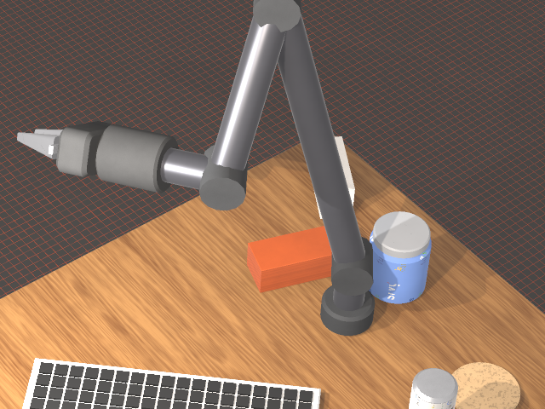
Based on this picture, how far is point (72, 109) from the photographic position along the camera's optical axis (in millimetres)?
3639

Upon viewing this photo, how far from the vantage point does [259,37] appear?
2.00 m

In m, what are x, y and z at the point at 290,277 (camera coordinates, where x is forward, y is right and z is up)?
(2.388, 0.024, -0.095)

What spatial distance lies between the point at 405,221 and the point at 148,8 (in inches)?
64.65

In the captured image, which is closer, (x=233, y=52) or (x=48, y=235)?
(x=48, y=235)

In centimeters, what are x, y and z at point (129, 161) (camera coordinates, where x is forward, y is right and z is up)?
(207.8, -16.2, 4.9)

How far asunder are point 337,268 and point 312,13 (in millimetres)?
1694

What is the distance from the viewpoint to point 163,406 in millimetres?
2226

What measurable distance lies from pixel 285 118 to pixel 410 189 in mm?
307

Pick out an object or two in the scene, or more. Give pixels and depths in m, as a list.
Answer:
- box (289,259): 2.375 m

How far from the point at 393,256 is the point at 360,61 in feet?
4.94

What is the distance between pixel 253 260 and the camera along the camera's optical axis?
2.39 m

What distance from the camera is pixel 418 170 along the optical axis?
3.56 metres

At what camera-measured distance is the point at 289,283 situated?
239.5 centimetres

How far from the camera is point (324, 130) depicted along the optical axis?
211.8cm

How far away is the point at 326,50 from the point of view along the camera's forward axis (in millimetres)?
3804

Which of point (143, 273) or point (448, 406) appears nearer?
point (448, 406)

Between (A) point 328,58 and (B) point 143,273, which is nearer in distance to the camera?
(B) point 143,273
